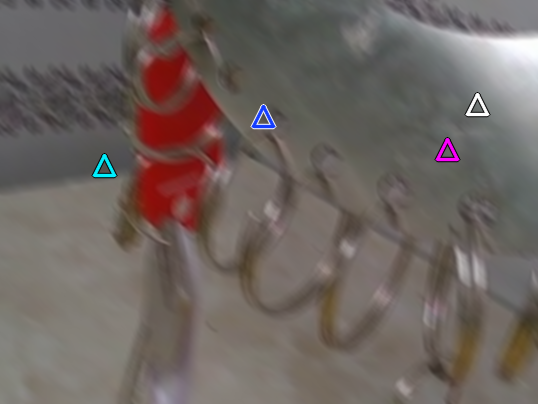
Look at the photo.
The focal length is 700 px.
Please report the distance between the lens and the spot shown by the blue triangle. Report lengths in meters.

0.103

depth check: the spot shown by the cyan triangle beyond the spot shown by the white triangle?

yes

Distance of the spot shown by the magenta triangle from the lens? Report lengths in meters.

0.086

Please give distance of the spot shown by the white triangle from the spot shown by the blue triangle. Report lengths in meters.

0.032

